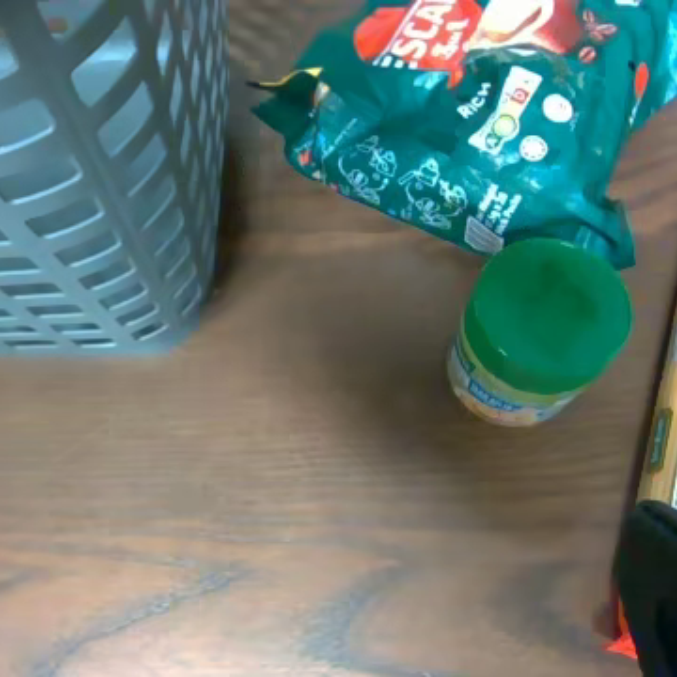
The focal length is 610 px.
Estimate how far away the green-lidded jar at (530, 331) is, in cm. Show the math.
Actual span ≈ 6.0 cm
Opposite edges: (470, 301), (605, 368)
Span in pixels = √((605 - 470)² + (368 - 301)²) = 151 px
Depth = focal length × actual span / span in pixels = 610 × 6.0 / 151 = 24.2 cm
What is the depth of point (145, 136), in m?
0.195
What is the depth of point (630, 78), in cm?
31.5
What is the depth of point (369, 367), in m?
0.342
